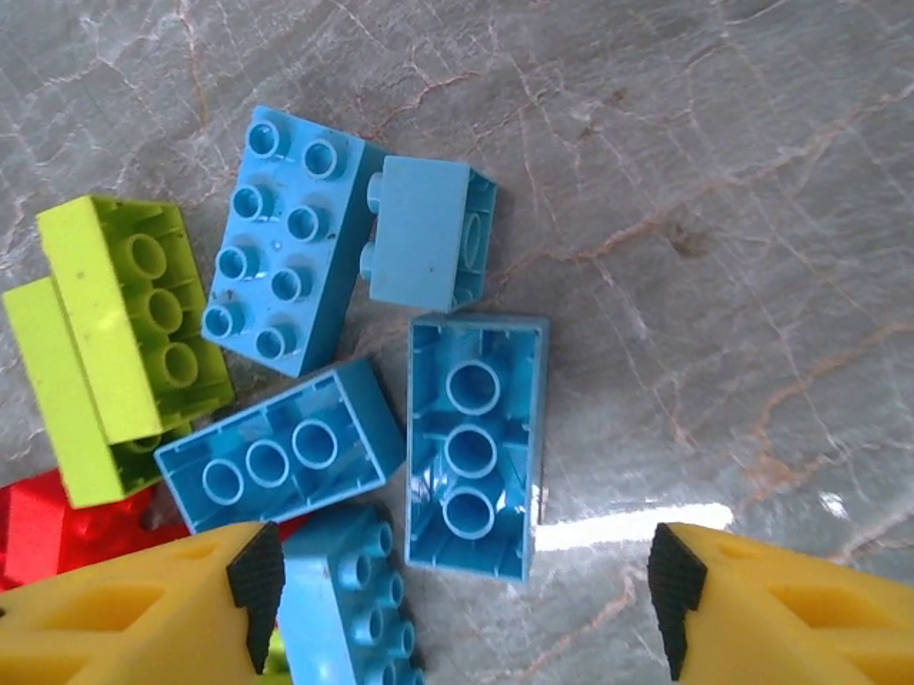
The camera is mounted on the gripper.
Q1. In the image, should the long blue brick located at (322, 443) move up or down to reach the lime green brick located at (119, 256)?
A1. up

Q2. The camera is staying still. Which way should the lime green brick located at (119, 256) move so it's centred from side to side in the photo?
A2. right

Q3. Which horizontal direction does the long blue brick located at (322, 443) take toward the lime green brick located at (119, 256) in this image, right or left?
A3. left

Q4. Is the long blue brick located at (322, 443) less than 2 inches in width?
A4. Yes.

